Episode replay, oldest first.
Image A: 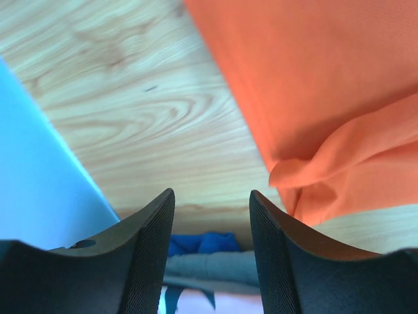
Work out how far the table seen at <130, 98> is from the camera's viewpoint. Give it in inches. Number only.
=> 8.7
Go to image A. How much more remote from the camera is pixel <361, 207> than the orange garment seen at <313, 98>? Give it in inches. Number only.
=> 1.8
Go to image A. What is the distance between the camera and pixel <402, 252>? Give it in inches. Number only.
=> 1.3
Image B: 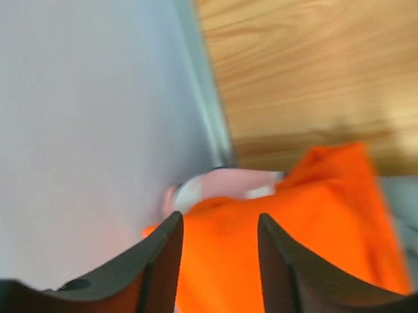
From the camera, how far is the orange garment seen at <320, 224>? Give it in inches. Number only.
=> 9.2
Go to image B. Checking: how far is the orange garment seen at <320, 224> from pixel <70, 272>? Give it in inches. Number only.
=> 9.0
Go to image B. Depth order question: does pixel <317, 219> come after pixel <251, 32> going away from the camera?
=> no
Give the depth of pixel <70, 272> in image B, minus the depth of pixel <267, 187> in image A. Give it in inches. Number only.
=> 2.5
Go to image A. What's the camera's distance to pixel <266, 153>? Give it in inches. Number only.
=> 8.8
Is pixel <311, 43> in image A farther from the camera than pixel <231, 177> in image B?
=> no
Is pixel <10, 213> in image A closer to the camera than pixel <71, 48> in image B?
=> yes
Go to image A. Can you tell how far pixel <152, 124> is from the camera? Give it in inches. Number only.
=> 9.1
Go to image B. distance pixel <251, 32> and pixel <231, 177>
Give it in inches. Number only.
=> 6.1
